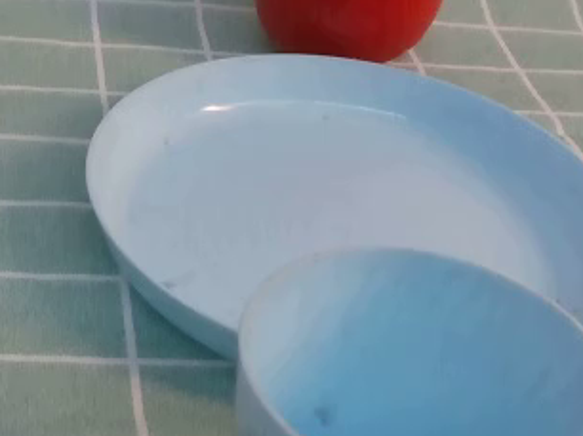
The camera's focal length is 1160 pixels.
1. Tell me how far into the scene the plate at (361, 174) sits, measured from the camera. In inches, please. Reply in plain English.
That's 17.7 in.
2. Which is the more distant of point (528, 349) and point (271, 417)? Reply in plain English.
Point (528, 349).
3. From where the camera stands, is point (183, 115) or point (578, 402) closer? Reply in plain English.
Pretty sure it's point (578, 402).
4. If I'm looking through this camera, how far away is point (265, 31)? In inches, please. Reply in plain English.
20.7 in from the camera.
5. Which is the more distant of point (559, 343) and point (201, 185)? Reply in plain English.
Point (201, 185) is further away.
